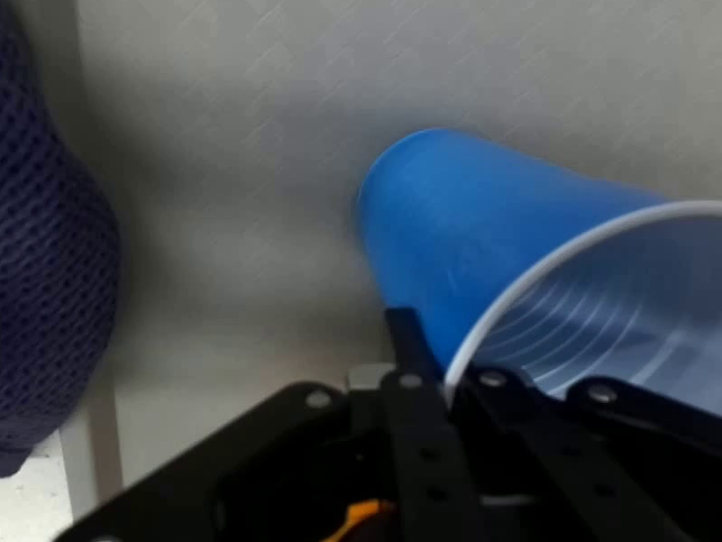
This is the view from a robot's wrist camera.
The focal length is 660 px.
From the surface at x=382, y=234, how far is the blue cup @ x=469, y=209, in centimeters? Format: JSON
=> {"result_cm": 4.7}
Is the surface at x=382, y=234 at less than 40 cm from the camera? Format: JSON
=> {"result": true}
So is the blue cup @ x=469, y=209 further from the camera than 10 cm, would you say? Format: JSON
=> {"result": true}
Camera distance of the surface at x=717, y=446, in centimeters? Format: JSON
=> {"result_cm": 11.0}
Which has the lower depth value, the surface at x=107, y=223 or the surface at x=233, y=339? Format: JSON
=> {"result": "surface at x=107, y=223"}
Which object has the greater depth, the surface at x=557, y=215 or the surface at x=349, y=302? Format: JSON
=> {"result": "surface at x=349, y=302"}
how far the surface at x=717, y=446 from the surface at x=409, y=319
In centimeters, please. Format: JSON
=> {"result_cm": 6.9}
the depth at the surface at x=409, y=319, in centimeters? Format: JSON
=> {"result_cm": 16.0}
